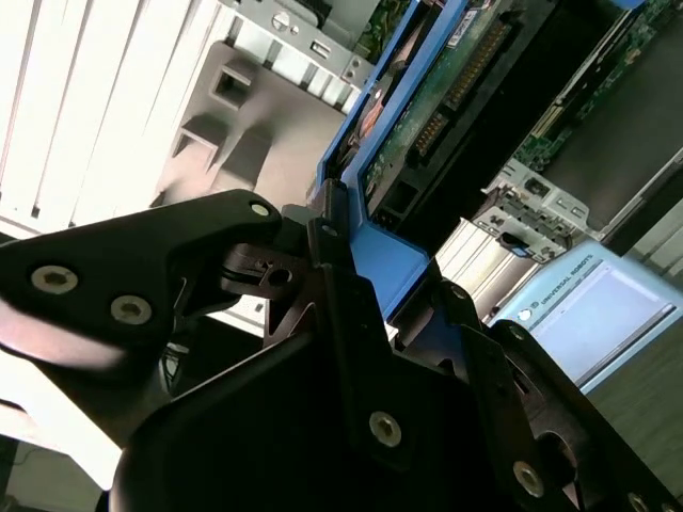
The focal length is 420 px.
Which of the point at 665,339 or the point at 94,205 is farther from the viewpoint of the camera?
the point at 665,339

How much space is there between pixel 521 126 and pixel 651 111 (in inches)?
12.79

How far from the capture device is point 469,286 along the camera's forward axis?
547mm

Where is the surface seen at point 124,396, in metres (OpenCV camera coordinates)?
(-0.034, 0.023, 0.067)

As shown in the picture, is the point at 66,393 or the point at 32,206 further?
the point at 32,206

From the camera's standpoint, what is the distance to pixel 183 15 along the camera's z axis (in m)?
0.38

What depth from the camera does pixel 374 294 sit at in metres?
0.10

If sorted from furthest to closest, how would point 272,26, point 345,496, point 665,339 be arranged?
1. point 665,339
2. point 272,26
3. point 345,496

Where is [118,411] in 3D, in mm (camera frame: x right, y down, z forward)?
(-34, 24, 64)

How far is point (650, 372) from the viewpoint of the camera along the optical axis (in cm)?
186.7

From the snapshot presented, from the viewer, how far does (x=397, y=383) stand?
2.99 inches

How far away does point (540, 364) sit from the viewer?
11.1 cm

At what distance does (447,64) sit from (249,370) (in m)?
0.11

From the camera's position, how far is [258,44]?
1.304 ft

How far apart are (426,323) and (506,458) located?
55mm

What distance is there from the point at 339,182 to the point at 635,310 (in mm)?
554

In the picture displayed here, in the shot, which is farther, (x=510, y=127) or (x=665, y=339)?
(x=665, y=339)

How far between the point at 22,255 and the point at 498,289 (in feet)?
1.81

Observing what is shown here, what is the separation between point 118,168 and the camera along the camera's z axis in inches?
17.81

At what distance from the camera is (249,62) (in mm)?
399

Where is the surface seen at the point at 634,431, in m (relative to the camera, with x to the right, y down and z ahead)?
(1.468, 0.890, 2.085)

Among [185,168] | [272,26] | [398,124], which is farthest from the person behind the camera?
[185,168]

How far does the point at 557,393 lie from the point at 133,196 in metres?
0.47
